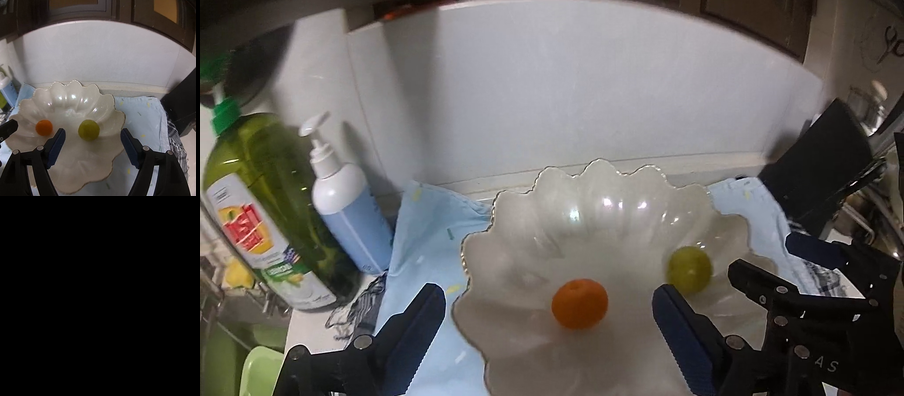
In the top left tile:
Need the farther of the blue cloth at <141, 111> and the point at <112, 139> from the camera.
The blue cloth at <141, 111>
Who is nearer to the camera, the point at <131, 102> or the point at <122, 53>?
The point at <122, 53>
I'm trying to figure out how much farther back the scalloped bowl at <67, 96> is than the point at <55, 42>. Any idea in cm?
7.6 cm
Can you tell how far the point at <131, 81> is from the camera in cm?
29.9 cm
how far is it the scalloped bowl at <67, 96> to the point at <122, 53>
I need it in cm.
20.5 cm
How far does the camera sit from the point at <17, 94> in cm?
26.8 cm
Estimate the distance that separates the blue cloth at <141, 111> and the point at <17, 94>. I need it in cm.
46.2 cm
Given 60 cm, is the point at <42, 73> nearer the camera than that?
Yes
